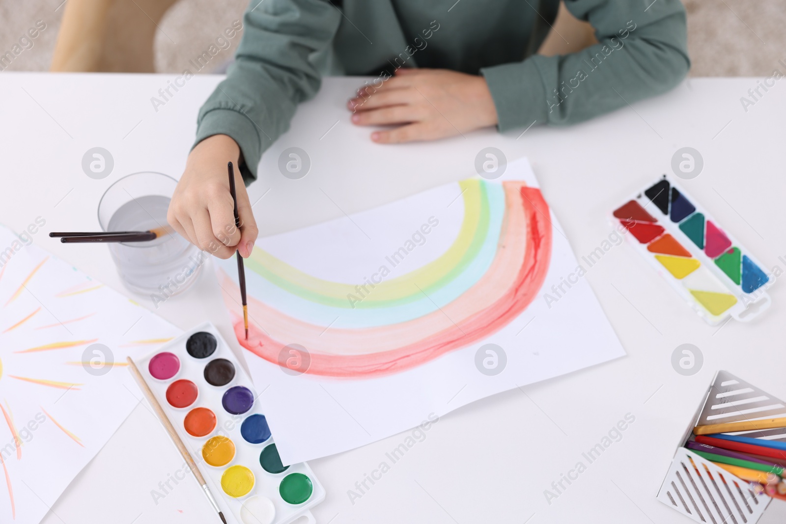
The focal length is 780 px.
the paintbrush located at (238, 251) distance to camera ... 620mm
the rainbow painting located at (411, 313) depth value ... 639mm
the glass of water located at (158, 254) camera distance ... 621mm
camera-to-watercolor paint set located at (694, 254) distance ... 663mm
